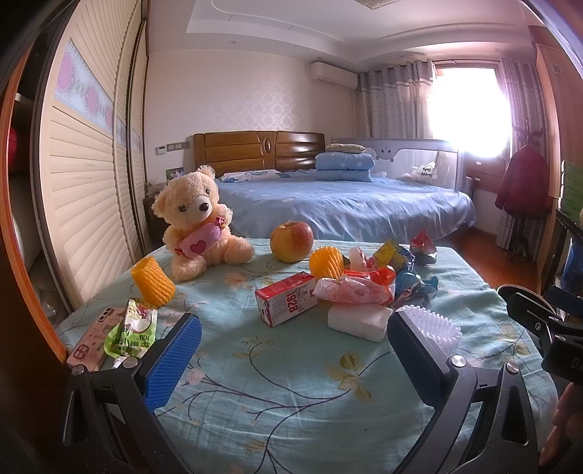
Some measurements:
farther from camera (point (136, 167) vs point (189, 310)) ... Point (136, 167)
point (265, 139) distance from lens ... 2.45 m
depth order point (197, 127) vs point (180, 309) - farther ... Point (197, 127)
depth reading for point (113, 176) ... 0.81 m
camera range to point (219, 120) ... 2.14 m
dist point (113, 176) to point (197, 127) ... 1.58 m
